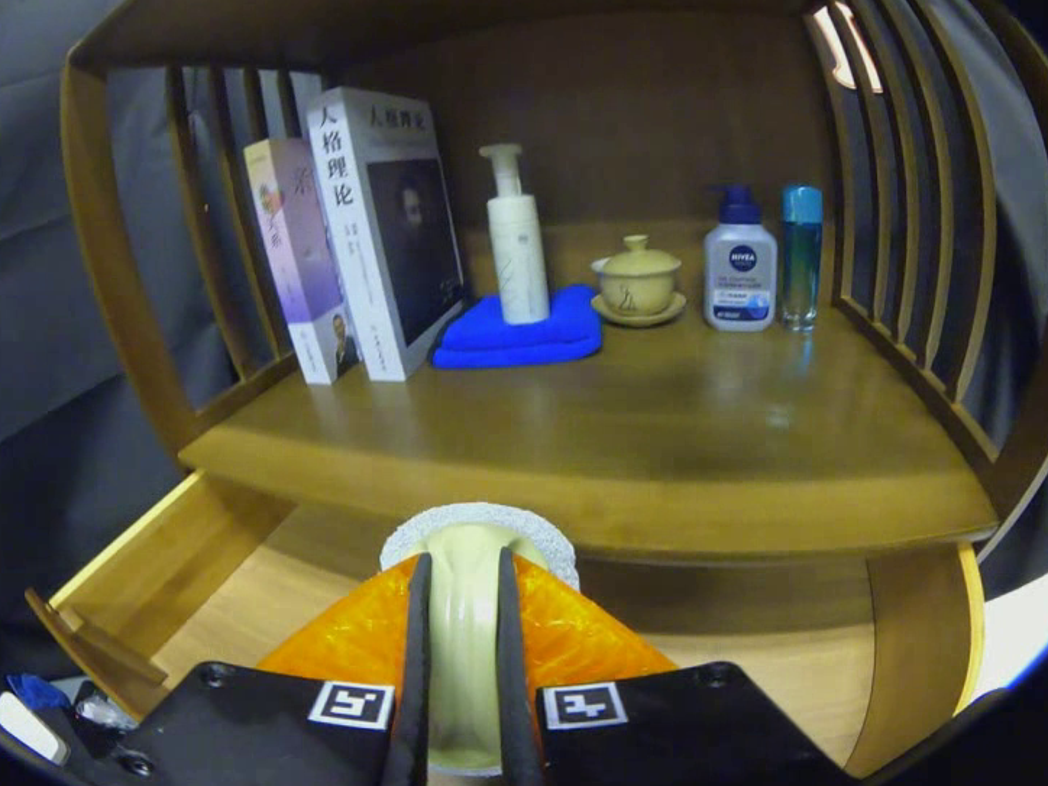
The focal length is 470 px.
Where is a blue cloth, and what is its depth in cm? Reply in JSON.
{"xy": [481, 343], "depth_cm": 37.9}
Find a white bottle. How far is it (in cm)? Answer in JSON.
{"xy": [737, 246], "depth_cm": 32.7}
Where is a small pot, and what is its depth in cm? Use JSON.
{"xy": [634, 275], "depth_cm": 36.9}
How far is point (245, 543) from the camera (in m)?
0.345
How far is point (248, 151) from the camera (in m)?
0.313
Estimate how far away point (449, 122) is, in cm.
44.4
